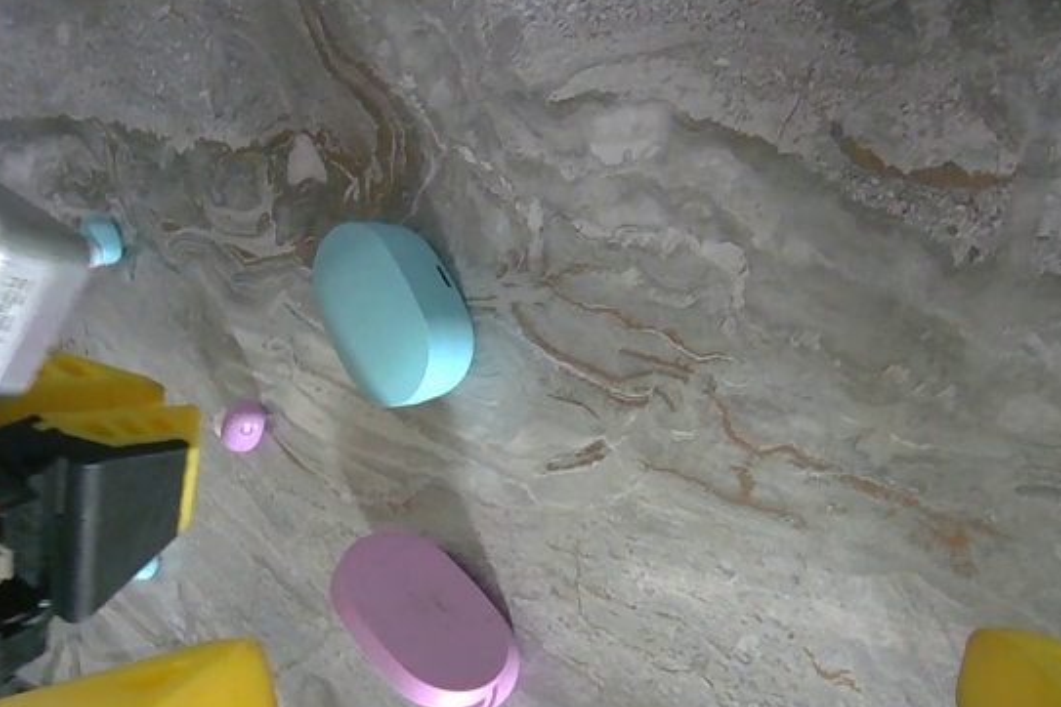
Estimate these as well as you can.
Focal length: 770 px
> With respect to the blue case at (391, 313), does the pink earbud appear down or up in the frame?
down
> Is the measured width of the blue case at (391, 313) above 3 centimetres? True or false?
true
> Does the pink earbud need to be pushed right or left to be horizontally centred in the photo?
right
